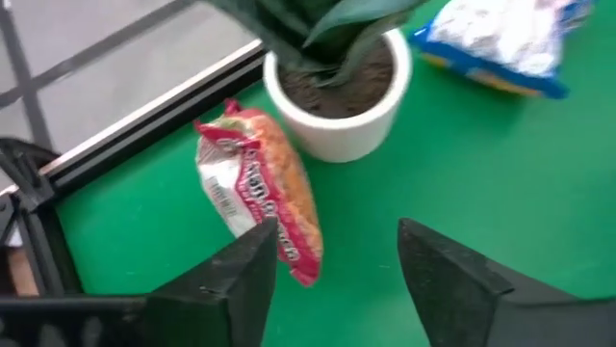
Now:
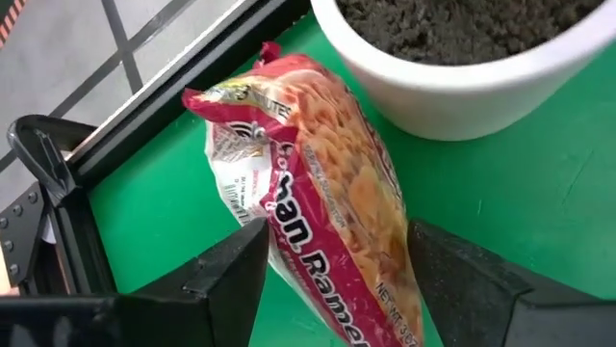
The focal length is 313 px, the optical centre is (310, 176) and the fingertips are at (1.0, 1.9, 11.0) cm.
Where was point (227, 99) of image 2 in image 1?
[223, 126]
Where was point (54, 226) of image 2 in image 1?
[22, 231]
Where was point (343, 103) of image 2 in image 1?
[281, 134]
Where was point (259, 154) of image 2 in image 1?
[232, 159]
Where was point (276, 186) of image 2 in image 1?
[246, 171]
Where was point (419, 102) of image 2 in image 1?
[320, 135]
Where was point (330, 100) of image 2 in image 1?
[275, 131]
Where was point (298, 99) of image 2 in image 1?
[262, 128]
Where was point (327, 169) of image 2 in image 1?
[276, 161]
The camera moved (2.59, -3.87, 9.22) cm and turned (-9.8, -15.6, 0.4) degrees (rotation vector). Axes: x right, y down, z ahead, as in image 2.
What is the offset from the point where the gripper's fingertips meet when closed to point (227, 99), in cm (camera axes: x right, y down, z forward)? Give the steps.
Same point in image 1: (223, 126)
Lens distortion: small
Without the rotation = (223, 126) rotated by (9.8, 15.6, -0.4) degrees = (308, 72)
Parallax in x = 308 - 227 = 81 px
Pixels from centre = 308 - 310 = -2 px
Depth = (focal length * move right - pixels from centre * move ahead) / parallax = (313 * 2.59 - (-2) * 9.22) / 81 = (810.67 - (-18.44)) / 81 = 829.11 / 81 = 10.2 cm
Right of the camera = (x - centre x) * depth / focal length = (227 - 310) * 10.2 / 313 = -2.7 cm
Down from the camera = (y - centre y) * depth / focal length = (99 - 176) * 10.2 / 313 = -2.5 cm
Offset = (right, down, depth) - fingertips = (-2.7, -2.5, 10.2) - (1.0, 1.9, 11.0) = (-3.7, -4.4, -0.8) cm
Between the fingers? no
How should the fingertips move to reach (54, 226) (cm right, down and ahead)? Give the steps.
Same point in image 1: (22, 231)
Lens distortion: small
Without the rotation = (22, 231) rotated by (9.8, 15.6, -0.4) degrees = (153, 173)
Parallax in x = 153 - 54 = 99 px
Pixels from centre = 153 - 310 = -157 px
Depth = (focal length * move right - pixels from centre * move ahead) / parallax = (313 * 2.59 - (-157) * 9.22) / 99 = (810.67 - (-1447.54)) / 99 = 2258.21 / 99 = 22.8 cm
Right of the camera ~ -19.0 cm
Down from the camera ~ 3.7 cm
Offset = (right, down, depth) - fingertips = (-19.0, 3.7, 22.8) - (1.0, 1.9, 11.0) = (-20.0, 1.8, 11.8) cm
Between the fingers? no
